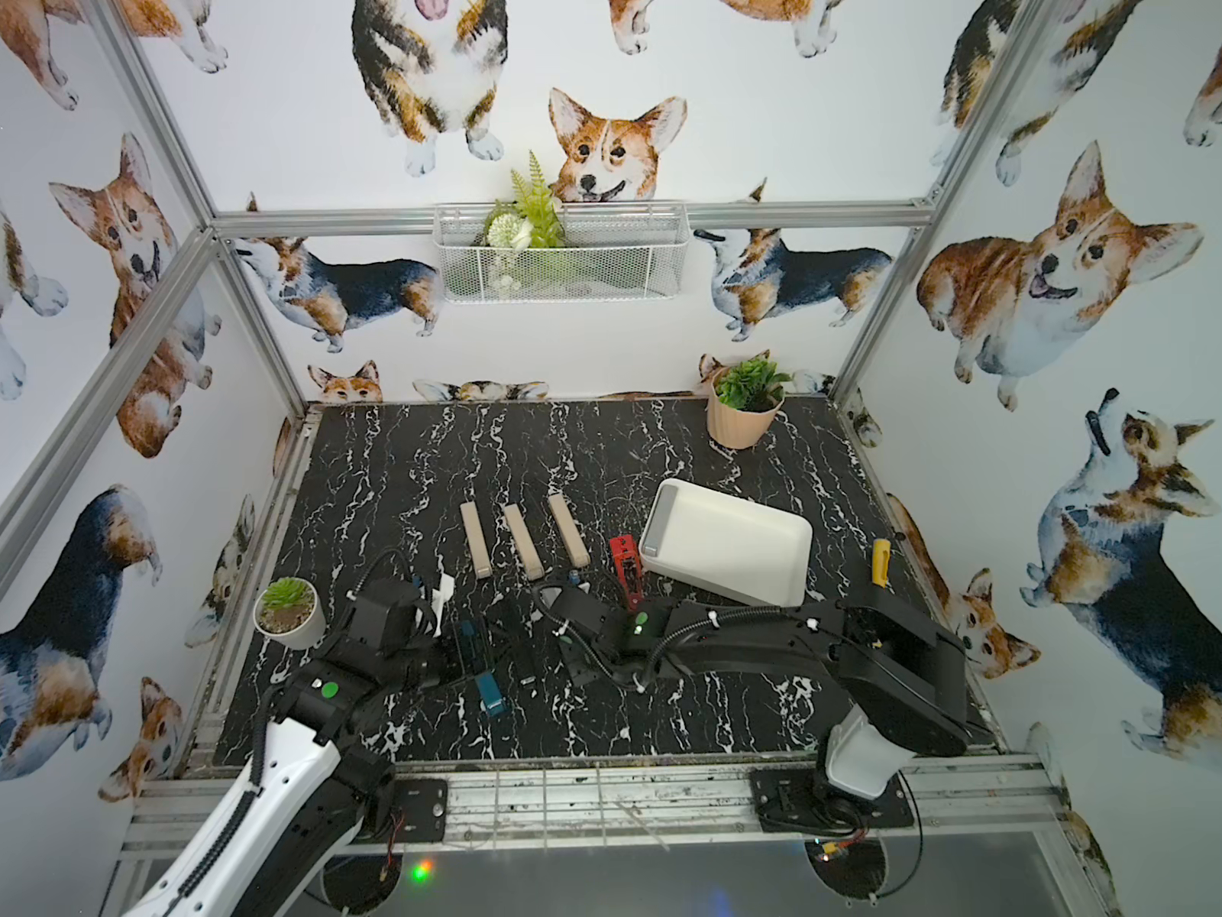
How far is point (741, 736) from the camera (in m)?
0.814
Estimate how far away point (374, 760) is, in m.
0.675
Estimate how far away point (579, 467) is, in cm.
112.8
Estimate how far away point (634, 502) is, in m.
1.075
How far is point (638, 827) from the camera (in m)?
0.745
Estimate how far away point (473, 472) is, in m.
1.125
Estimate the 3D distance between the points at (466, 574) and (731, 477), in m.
0.539
